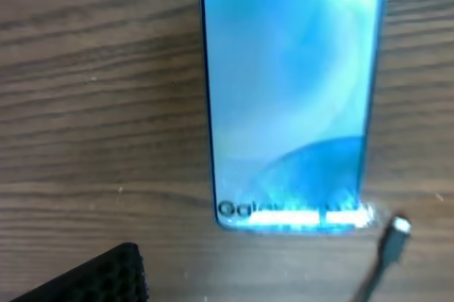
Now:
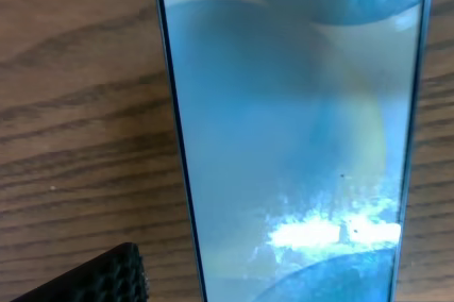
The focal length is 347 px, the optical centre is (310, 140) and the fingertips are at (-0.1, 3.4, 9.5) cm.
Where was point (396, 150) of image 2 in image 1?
[366, 51]
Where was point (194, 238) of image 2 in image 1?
[207, 121]
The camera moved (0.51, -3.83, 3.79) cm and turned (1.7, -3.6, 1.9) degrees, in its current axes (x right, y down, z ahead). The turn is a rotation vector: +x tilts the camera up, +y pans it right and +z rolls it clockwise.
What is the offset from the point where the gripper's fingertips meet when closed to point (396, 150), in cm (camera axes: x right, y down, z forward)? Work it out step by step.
In image 1: (366, 51)
Lens distortion: small
With the camera's turn undone = (366, 51) rotated by (-1.7, 3.6, -1.9) degrees = (385, 59)
Shift in y = 59 - 150 = -91 px
Pixels from centre = 59 - 140 = -81 px
Depth = (focal length · move down - pixels from centre · move ahead) / shift = (347 · (-3.83) - (-81) · 3.79) / (-91) = (-1329.01 - (-306.99)) / (-91) = -1022.02 / (-91) = 11.2 cm
Right of the camera = (x - centre x) · depth / focal length = (396 - 310) · 11.2 / 347 = 2.8 cm
Down from the camera = (y - centre y) · depth / focal length = (150 - 140) · 11.2 / 347 = 0.3 cm
Offset = (right, down, depth) - fingertips = (2.8, 0.3, 11.2) - (-0.1, 3.4, 9.5) = (2.9, -3.1, 1.7) cm
Between the fingers? no
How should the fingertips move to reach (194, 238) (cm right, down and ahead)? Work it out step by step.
In image 1: (207, 121)
Lens distortion: small
With the camera's turn undone = (207, 121) rotated by (-1.7, 3.6, -1.9) degrees = (230, 135)
Shift in y = 135 - 238 = -103 px
Pixels from centre = 135 - 140 = -5 px
Depth = (focal length · move down - pixels from centre · move ahead) / shift = (347 · (-3.83) - (-5) · 3.79) / (-103) = (-1329.01 - (-18.95)) / (-103) = -1310.06 / (-103) = 12.7 cm
Right of the camera = (x - centre x) · depth / focal length = (194 - 310) · 12.7 / 347 = -4.2 cm
Down from the camera = (y - centre y) · depth / focal length = (238 - 140) · 12.7 / 347 = 3.6 cm
Offset = (right, down, depth) - fingertips = (-4.2, 3.6, 12.7) - (-0.1, 3.4, 9.5) = (-4.1, 0.2, 3.2) cm
Between the fingers? no
